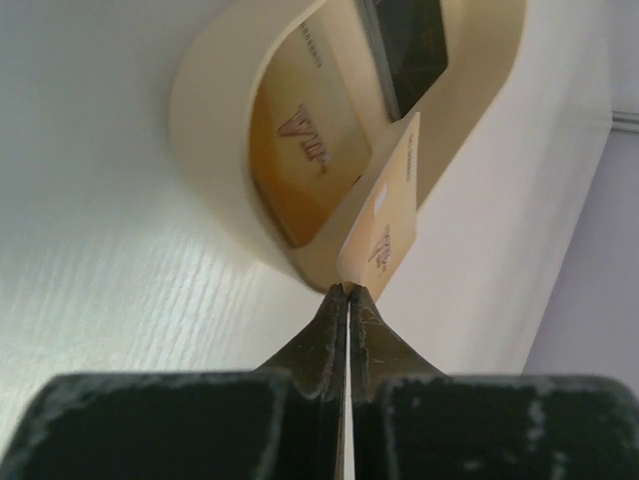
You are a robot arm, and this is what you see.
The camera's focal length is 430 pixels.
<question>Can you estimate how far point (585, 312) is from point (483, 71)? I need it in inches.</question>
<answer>approx. 28.3in</answer>
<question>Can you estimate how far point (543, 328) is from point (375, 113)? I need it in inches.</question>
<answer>approx. 29.6in</answer>
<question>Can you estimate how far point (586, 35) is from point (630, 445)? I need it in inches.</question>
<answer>approx. 22.2in</answer>
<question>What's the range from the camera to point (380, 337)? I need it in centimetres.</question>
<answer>approx. 9.5cm</answer>
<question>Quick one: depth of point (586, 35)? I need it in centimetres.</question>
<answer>approx. 45.5cm</answer>
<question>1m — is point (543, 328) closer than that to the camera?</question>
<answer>yes</answer>
